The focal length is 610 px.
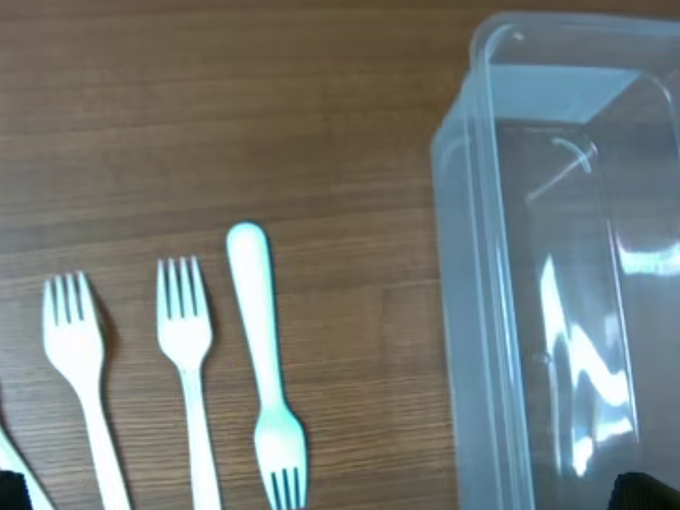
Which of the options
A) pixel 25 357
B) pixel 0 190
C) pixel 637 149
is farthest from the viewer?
pixel 637 149

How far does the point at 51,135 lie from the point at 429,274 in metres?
0.234

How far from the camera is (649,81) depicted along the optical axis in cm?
34.2

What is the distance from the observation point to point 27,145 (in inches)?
13.56

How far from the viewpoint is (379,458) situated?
0.331m

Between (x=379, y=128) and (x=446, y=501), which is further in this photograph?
(x=379, y=128)

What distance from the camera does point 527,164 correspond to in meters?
0.390

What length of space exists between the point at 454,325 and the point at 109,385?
18.9cm

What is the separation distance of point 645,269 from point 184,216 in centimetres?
28.2

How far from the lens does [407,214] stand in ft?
1.215

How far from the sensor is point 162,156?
35.5 cm

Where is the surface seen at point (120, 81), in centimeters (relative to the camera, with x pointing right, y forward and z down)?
(-13.1, 36.3, -10.3)

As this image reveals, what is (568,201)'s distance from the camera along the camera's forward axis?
389mm

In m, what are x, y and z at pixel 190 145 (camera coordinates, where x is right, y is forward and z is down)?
(-0.089, 0.360, -0.064)

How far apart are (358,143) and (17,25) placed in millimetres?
215

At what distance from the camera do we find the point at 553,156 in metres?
0.394

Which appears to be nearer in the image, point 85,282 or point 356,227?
point 85,282

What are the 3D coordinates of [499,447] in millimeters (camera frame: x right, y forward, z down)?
(69, 261, 83)

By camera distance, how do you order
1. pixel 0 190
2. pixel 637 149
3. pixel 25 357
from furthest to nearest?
pixel 637 149, pixel 0 190, pixel 25 357

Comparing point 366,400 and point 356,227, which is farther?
point 356,227

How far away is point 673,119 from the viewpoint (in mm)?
340

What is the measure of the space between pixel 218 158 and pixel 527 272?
0.198 m

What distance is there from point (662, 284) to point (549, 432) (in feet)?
0.386
